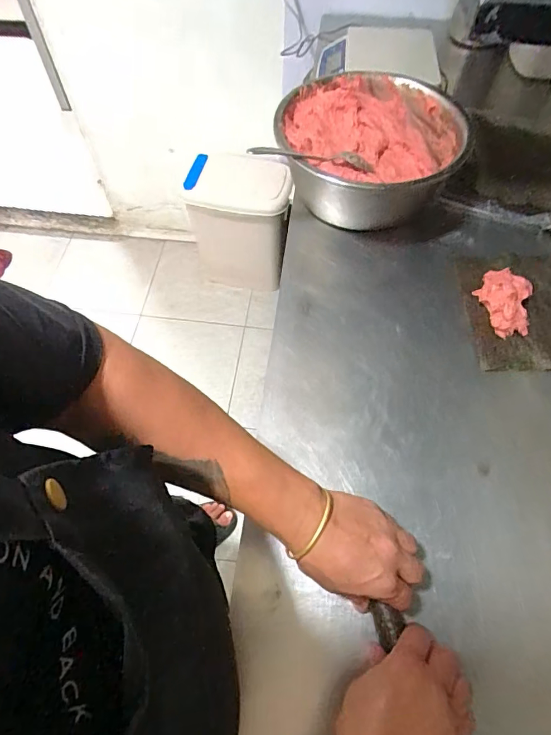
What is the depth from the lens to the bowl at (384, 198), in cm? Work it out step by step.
Edge pixels: (275, 140), (472, 140)
Physical size parallel to the image plane ≈ 31.7 cm
Size in the image = 472 - 275 = 197 px
Focal length ≈ 440 px
Distance from the camera = focal length · physical size / size in the image = 440 · 31.7 / 197 = 70.8 cm
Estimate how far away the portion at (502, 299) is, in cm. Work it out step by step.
Edge pixels: (504, 268), (504, 339)
Physical size parallel to the image plane ≈ 10.1 cm
Size in the image = 339 - 268 = 71 px
Distance from the camera = focal length · physical size / size in the image = 440 · 10.1 / 71 = 62.6 cm
